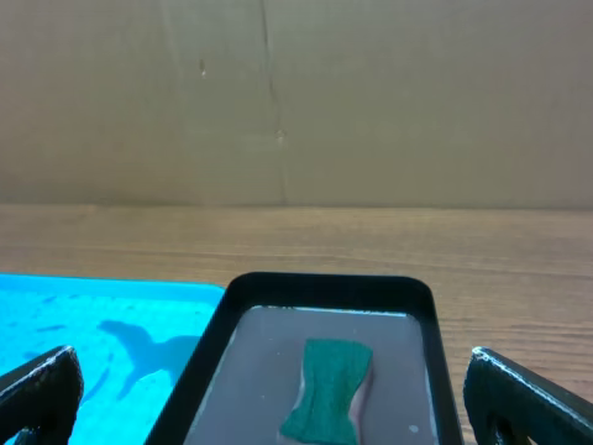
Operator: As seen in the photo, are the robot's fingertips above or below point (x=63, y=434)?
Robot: Above.
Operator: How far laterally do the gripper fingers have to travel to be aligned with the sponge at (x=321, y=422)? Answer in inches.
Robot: Right: 1.3 inches.
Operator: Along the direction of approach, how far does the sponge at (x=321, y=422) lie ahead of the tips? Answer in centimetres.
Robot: 11.7 centimetres.
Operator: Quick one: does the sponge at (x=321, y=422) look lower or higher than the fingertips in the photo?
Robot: Lower.
